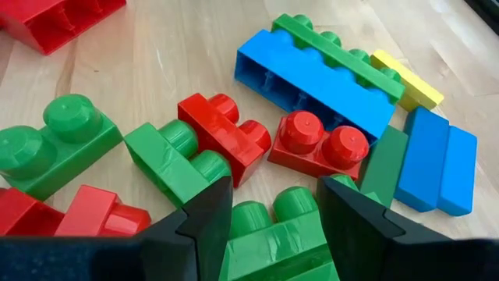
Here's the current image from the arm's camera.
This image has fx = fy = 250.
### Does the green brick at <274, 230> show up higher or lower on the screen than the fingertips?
lower

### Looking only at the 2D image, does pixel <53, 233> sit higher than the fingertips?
no

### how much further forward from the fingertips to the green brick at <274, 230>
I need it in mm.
17

